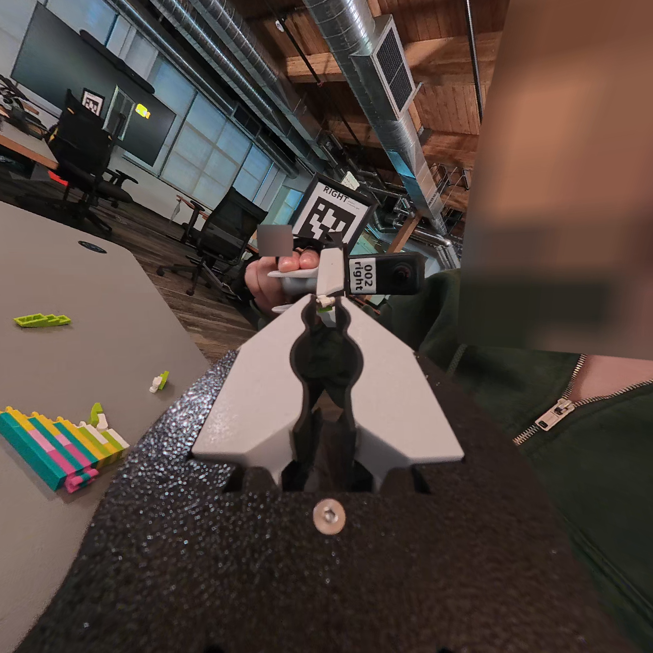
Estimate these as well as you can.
| proximity winner the flat lime plate at (42, 319) vs the grey table at (88, 289) | flat lime plate |
| range to point (84, 131) (cm) | 237 |
| depth reading for point (186, 25) (cm) | 370 |
| point (84, 295) camera distance (cm) | 28 |
| the flat lime plate at (42, 319) to point (38, 585) dist (cm) | 19 |
| depth at point (144, 316) (cm) | 31 |
| proximity winner point (383, 452) vs point (38, 585) | point (383, 452) |
| measured depth of point (48, 239) (cm) | 36 |
